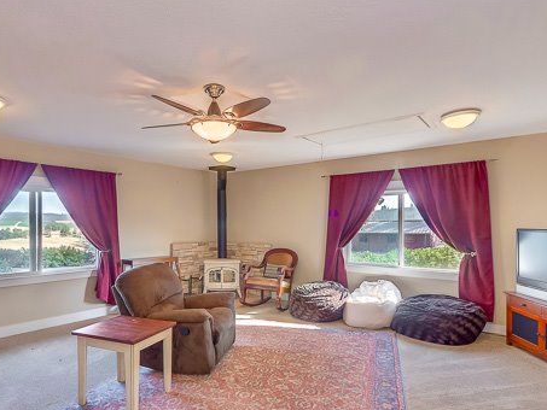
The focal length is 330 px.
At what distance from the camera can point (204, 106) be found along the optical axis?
2.85 m

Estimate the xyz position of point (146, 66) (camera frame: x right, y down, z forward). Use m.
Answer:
(-0.82, -0.88, 2.20)

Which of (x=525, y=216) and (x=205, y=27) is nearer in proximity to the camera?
(x=205, y=27)

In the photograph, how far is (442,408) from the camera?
7.48 feet

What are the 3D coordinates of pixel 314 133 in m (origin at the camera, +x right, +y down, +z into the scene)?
(0.44, -0.77, 3.78)

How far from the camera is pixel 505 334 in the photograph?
152 inches

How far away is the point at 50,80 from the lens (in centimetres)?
237

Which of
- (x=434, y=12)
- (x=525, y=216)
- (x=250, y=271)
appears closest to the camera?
(x=434, y=12)

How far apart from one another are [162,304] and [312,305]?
2.09 metres

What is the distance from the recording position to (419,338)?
3653mm

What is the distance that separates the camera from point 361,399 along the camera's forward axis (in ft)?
7.71

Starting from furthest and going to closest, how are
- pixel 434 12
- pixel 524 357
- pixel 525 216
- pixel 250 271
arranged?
pixel 250 271 → pixel 525 216 → pixel 524 357 → pixel 434 12

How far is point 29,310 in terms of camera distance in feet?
12.6

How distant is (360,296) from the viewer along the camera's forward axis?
14.3 feet

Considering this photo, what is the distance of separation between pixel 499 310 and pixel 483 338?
435 mm

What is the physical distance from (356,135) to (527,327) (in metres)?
2.65

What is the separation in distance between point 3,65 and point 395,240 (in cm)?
472

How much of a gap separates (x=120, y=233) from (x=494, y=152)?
5109 millimetres

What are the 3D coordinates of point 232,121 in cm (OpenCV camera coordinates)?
(-31, -60, 247)

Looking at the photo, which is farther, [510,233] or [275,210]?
[275,210]

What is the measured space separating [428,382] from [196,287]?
4148 millimetres

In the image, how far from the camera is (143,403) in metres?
2.23

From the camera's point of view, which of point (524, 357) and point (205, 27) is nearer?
point (205, 27)
